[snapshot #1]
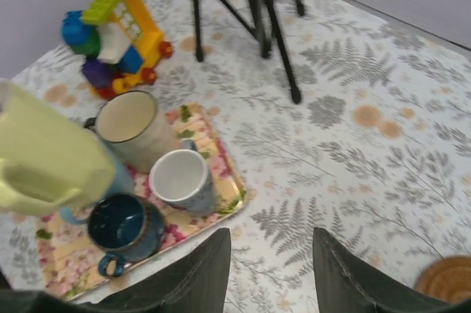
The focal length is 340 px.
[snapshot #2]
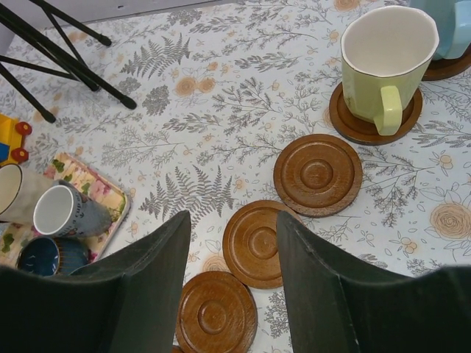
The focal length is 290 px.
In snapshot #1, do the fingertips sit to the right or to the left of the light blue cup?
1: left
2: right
2
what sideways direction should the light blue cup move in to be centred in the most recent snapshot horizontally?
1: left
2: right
1
